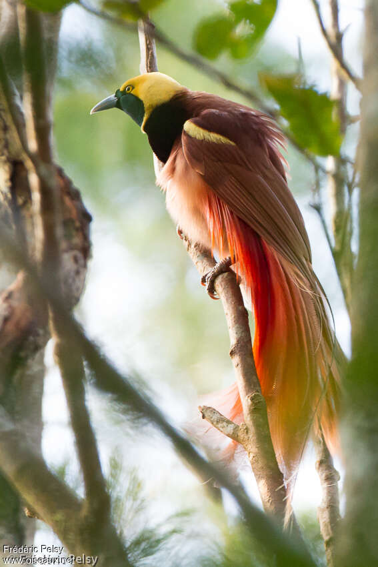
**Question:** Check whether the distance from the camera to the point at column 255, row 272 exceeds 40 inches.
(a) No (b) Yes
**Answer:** (b)

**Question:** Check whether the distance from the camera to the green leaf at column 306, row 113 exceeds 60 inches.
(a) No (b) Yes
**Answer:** (a)

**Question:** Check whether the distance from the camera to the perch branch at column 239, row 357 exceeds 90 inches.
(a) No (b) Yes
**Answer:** (a)

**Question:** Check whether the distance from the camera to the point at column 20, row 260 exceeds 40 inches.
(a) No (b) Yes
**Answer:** (a)

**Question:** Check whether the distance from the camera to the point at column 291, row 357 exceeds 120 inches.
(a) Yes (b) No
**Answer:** (b)

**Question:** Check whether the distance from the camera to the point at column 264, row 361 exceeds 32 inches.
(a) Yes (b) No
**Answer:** (a)

